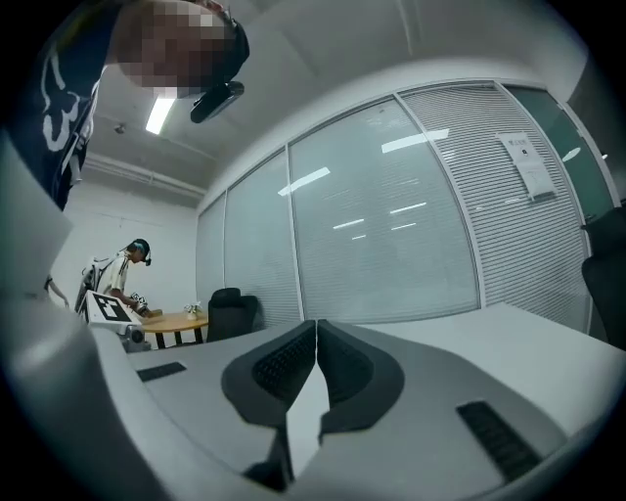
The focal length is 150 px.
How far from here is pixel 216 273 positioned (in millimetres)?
1668

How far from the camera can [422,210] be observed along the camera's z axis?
711 millimetres

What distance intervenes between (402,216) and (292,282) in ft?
2.812

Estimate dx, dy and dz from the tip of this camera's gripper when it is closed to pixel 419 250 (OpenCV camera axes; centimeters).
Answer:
(55.3, -4.4, 59.7)

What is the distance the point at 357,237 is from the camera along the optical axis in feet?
2.898

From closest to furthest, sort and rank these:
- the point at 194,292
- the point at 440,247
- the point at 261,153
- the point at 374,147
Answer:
the point at 440,247
the point at 374,147
the point at 261,153
the point at 194,292

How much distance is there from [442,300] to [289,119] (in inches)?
84.81

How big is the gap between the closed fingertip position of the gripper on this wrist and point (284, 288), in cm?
107.7

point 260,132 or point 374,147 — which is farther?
point 260,132

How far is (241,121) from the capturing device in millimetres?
1810

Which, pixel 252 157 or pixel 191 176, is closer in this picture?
pixel 252 157

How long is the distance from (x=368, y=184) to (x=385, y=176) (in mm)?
122

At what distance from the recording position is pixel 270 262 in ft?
4.006

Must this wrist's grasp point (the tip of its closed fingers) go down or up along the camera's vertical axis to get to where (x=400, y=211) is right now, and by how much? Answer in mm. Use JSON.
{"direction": "up", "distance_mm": 262}

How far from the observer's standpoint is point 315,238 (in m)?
1.030

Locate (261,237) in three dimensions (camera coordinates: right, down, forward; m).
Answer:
(-0.511, -0.102, 1.311)

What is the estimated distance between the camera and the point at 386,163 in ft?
2.721

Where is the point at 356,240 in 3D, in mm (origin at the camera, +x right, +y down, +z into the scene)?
(240, -50, 885)

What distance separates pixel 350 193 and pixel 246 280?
1.211m

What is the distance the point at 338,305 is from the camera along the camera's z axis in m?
0.891

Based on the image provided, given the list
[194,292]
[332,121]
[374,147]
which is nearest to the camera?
[374,147]

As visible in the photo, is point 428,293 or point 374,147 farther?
point 374,147

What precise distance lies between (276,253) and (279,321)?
556 mm

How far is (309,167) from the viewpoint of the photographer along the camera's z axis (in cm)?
113.4

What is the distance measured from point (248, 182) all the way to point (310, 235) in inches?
44.30

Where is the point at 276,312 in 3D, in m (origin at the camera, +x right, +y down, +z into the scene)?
(-0.335, 0.528, 1.136)

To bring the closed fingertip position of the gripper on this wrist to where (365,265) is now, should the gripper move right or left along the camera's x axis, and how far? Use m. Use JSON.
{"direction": "right", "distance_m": 0.289}
